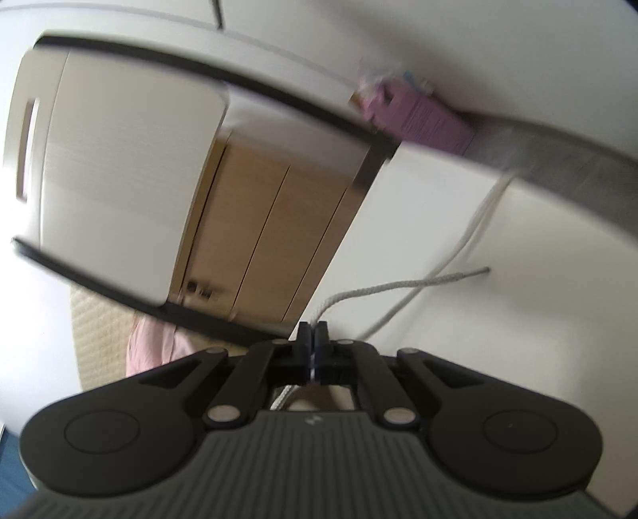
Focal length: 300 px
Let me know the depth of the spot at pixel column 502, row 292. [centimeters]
14.8 cm
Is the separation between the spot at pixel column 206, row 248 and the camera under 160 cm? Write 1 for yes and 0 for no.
1
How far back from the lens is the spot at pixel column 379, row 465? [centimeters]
4.3 cm
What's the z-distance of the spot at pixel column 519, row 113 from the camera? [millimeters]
442 mm
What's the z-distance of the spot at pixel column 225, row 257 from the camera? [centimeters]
69.5 cm
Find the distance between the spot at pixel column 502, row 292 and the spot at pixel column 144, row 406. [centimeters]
17.7 cm
